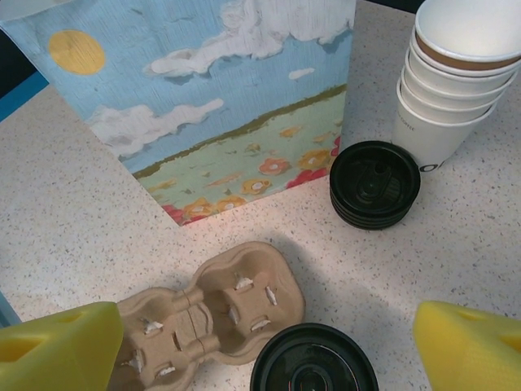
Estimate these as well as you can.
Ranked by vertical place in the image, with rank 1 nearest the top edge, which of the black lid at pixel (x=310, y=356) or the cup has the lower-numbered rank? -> the cup
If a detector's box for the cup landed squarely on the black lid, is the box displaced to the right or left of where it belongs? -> left
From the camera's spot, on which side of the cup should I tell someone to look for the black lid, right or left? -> left
